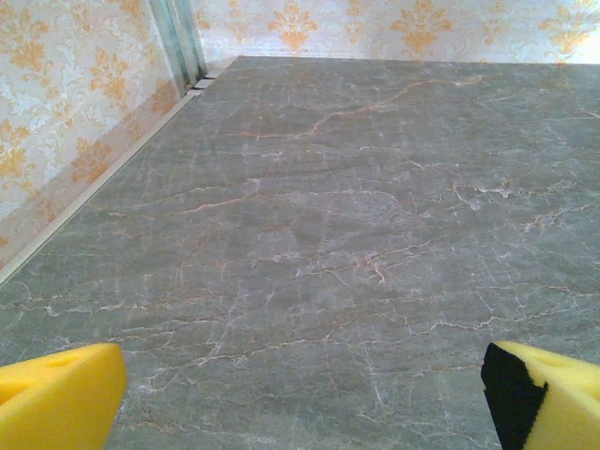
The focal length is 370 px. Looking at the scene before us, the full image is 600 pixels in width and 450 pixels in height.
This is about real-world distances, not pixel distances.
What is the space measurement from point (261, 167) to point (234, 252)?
0.09 meters

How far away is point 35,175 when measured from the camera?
1.069 ft

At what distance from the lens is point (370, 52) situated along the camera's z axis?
42.3cm

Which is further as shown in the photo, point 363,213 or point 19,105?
point 19,105

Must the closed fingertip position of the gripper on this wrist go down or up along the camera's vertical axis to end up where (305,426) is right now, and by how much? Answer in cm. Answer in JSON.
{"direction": "down", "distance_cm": 5.2}

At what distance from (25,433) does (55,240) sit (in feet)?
0.76

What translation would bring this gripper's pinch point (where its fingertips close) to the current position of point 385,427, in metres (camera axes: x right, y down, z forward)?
(0.037, 0.051, 0.061)

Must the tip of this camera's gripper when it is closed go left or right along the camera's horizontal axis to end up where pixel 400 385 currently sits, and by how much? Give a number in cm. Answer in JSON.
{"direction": "right", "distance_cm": 4.7}

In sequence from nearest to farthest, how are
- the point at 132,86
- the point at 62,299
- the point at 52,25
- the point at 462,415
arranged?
the point at 462,415
the point at 62,299
the point at 52,25
the point at 132,86

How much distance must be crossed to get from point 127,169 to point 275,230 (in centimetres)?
15.6

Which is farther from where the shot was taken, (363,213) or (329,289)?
(363,213)

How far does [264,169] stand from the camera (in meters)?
0.29

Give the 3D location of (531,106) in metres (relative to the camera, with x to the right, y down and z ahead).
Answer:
(0.208, -0.105, 0.322)

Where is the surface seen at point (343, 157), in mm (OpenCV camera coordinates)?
(38, -54, 293)

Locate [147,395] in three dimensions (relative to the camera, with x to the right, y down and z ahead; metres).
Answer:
(-0.071, 0.081, 0.175)

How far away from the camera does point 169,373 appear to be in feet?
0.59

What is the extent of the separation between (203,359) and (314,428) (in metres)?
0.06

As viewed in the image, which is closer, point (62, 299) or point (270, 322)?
point (270, 322)

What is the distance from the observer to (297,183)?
277 millimetres

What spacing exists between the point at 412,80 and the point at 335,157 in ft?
0.51

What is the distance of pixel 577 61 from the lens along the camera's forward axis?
1.210ft

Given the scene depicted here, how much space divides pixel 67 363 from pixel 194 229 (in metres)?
0.18

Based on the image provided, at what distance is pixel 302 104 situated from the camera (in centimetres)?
36.4

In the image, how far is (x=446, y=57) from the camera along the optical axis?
1.320 feet

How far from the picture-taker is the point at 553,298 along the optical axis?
0.19 metres

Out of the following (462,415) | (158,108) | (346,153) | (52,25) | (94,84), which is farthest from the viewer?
(158,108)

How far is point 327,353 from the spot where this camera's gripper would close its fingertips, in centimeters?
9.3
